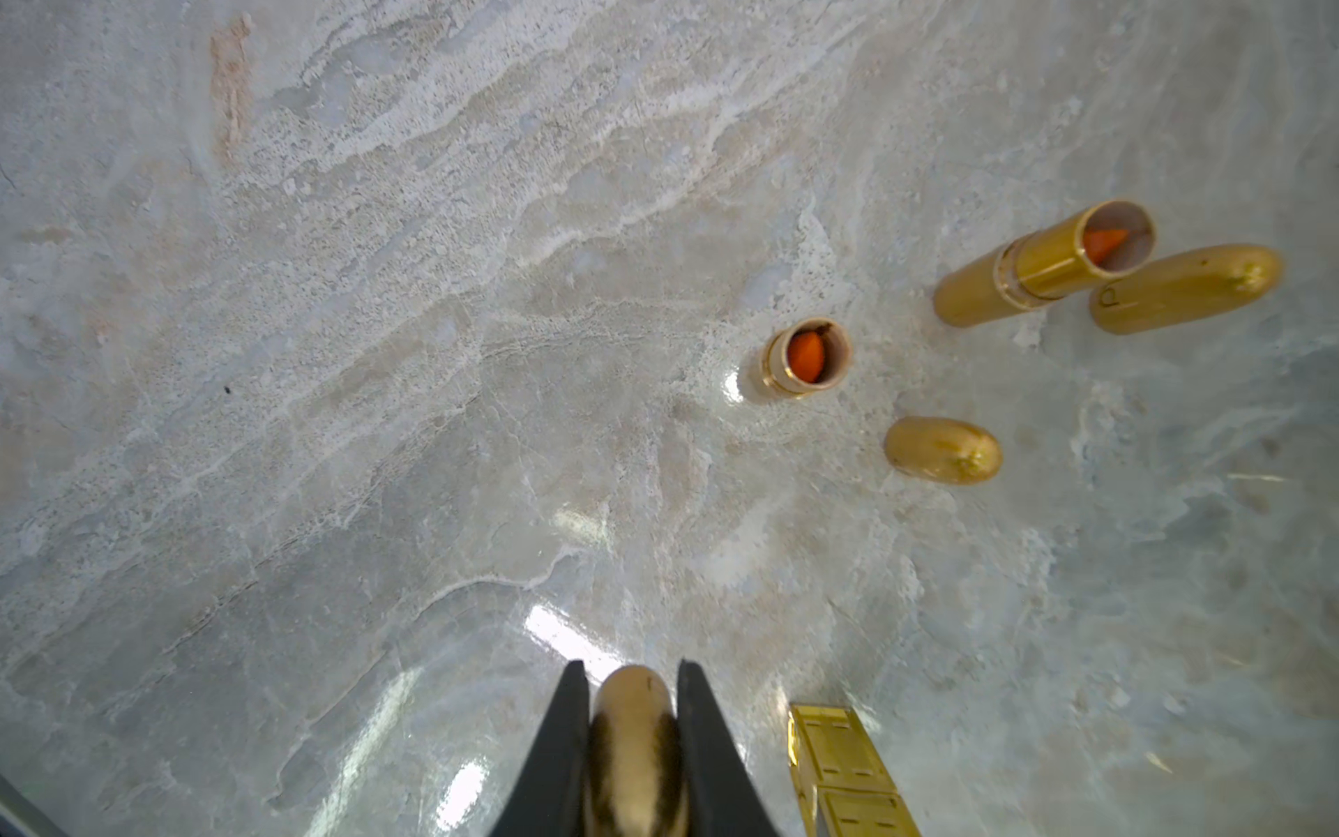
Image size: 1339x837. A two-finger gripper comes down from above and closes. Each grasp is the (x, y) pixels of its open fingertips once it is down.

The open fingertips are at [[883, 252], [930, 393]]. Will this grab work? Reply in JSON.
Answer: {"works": false, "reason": "misses"}

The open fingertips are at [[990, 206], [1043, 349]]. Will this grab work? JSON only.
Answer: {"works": true}

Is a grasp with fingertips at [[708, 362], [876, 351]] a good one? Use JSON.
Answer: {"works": true}

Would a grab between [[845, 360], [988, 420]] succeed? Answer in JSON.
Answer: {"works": false, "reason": "finger_hits_object"}

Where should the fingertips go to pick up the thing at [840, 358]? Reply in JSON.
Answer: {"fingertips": [[762, 303], [817, 429]]}

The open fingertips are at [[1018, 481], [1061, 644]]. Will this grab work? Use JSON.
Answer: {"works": false, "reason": "misses"}

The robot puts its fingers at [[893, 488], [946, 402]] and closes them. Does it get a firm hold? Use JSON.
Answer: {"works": true}

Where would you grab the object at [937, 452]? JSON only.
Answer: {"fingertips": [[912, 511], [932, 382]]}

